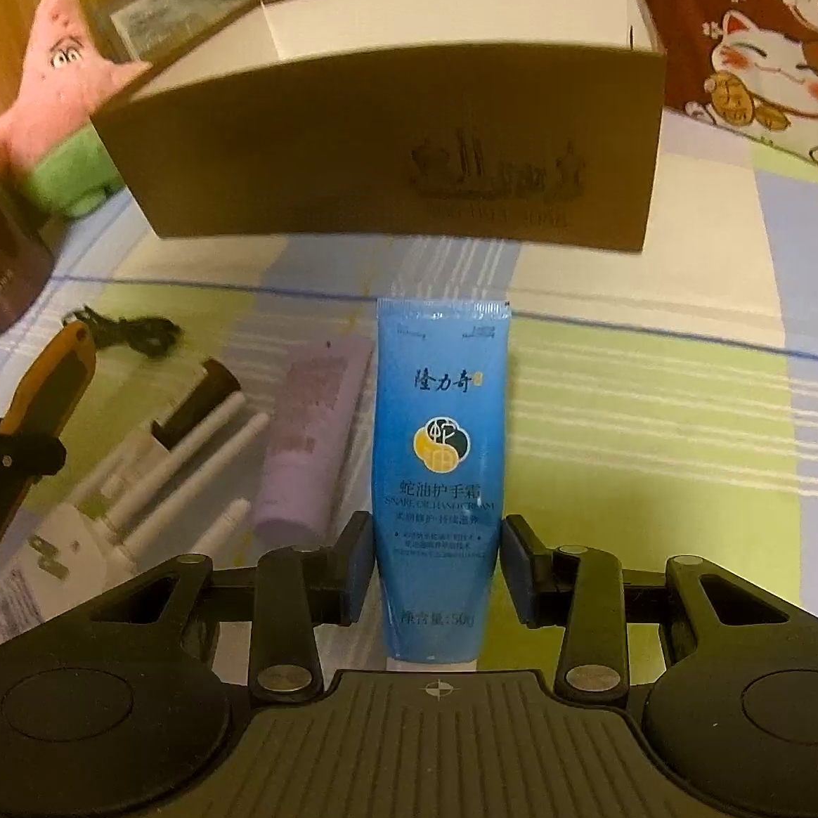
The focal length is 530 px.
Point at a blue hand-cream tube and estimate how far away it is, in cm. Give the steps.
Pixel: (440, 421)
Edge pixels: (372, 479), (502, 484)
Size in pixels = √((502 − 372)² + (484 − 479)²) = 130 px
True size ≈ 3.4 cm
Depth = focal length × true size ÷ size in pixels = 530 × 3.4 ÷ 130 = 13.9 cm
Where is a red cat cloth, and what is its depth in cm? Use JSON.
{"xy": [791, 48], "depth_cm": 24.3}
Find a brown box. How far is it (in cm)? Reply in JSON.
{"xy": [384, 147], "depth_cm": 24.7}
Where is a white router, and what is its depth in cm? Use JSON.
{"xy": [32, 582], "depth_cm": 16.7}
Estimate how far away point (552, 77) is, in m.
0.19
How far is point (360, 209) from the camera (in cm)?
28.9
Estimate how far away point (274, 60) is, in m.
0.43
